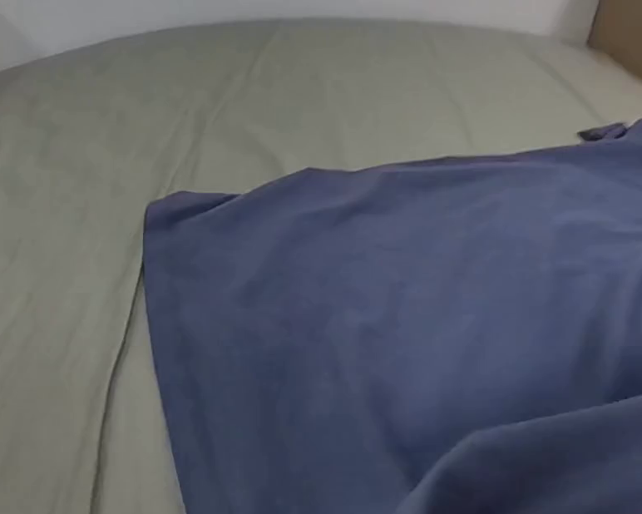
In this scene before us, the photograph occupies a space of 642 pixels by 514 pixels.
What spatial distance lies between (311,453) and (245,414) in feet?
0.13

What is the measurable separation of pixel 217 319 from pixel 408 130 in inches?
11.97

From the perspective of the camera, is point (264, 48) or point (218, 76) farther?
point (264, 48)

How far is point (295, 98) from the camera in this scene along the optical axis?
0.54 metres

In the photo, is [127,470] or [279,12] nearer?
[127,470]

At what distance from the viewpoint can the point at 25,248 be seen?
342mm

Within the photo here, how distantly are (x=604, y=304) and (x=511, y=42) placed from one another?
2.667 feet

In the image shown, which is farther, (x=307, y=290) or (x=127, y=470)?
(x=307, y=290)

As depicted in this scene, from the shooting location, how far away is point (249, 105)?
53.0 cm

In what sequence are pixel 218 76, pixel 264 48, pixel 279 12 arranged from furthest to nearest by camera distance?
1. pixel 279 12
2. pixel 264 48
3. pixel 218 76

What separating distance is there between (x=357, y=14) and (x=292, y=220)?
0.79 metres

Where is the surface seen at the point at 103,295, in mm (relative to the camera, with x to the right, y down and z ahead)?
(-145, 20, 297)

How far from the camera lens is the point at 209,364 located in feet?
0.81

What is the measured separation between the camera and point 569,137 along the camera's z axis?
0.51 meters

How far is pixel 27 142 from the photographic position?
1.647 feet

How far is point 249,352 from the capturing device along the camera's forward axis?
0.829 feet

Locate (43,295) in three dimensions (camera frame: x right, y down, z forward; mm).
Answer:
(-195, 18, 299)

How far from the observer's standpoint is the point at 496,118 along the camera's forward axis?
1.719ft

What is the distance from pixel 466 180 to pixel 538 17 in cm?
90.2

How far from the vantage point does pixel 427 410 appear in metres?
0.22

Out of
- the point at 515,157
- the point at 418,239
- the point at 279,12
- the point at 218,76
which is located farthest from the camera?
the point at 279,12

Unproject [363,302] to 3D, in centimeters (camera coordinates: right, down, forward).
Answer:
(2.5, 2.6, 27.7)

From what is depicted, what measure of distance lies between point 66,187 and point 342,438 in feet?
1.16
